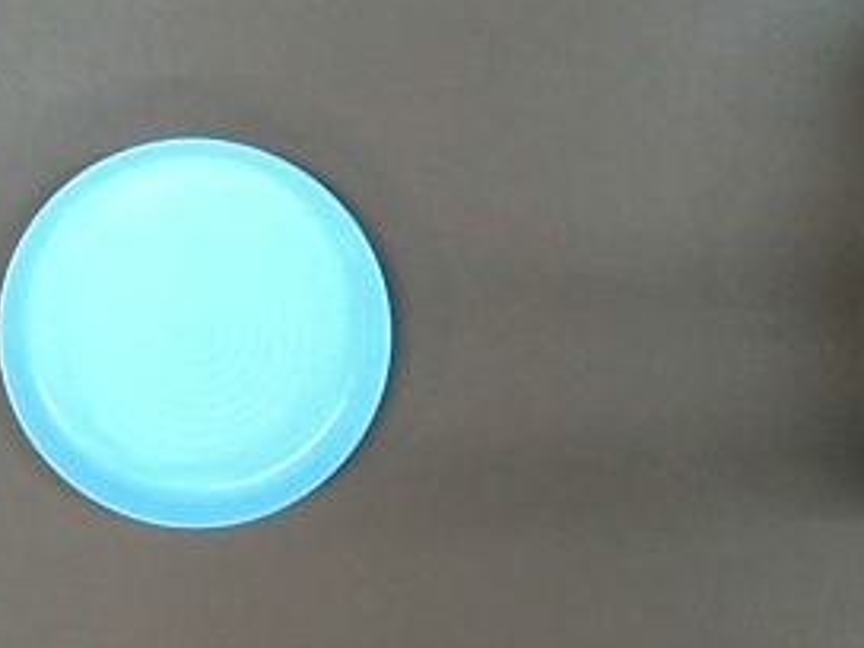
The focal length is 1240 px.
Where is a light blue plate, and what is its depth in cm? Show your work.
Pixel: (192, 300)
Edge pixels: (193, 141), (193, 525)
Span in pixels = 525 - 141 = 384 px
Physical span ≈ 18.4 cm
Depth = focal length · physical span / span in pixels = 1240 · 18.4 / 384 = 59.4 cm
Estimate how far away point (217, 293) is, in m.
0.593
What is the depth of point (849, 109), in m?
0.582
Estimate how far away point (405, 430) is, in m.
0.609
